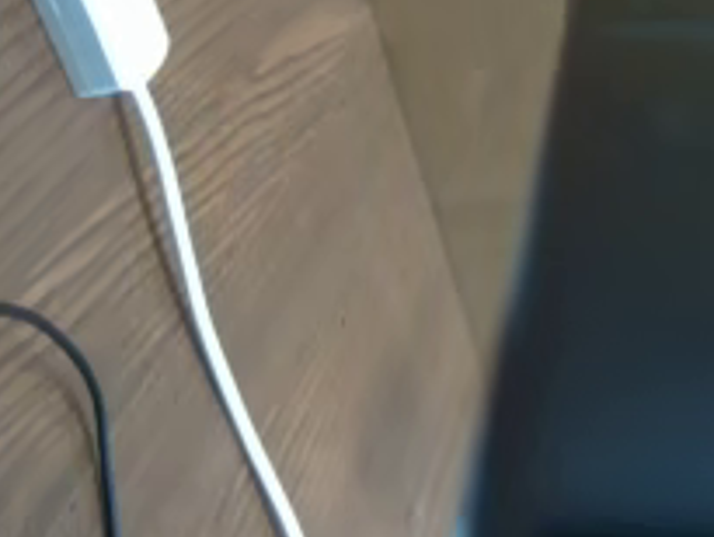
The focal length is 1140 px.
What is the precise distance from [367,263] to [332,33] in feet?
0.573

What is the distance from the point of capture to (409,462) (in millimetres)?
868

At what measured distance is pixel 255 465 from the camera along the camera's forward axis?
64.4 cm

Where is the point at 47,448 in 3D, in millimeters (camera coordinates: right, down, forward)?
(-121, 72, 486)

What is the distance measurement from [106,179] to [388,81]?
0.451 metres

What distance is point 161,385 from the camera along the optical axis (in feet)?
1.876

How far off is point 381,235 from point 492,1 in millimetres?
217

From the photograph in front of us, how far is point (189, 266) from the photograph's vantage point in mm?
603

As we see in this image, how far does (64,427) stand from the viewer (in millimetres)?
500

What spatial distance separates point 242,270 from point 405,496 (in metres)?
0.267

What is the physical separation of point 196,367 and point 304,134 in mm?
232

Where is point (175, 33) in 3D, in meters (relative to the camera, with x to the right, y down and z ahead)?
(-0.095, -0.128, 0.643)

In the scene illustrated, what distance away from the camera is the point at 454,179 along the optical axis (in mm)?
1010

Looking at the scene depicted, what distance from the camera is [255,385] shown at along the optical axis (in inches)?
26.08

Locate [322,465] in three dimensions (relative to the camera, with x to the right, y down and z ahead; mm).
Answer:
(-18, 122, 723)

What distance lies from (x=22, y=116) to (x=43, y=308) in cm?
8.1

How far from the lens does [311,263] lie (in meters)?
0.762

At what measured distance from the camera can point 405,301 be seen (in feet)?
3.011
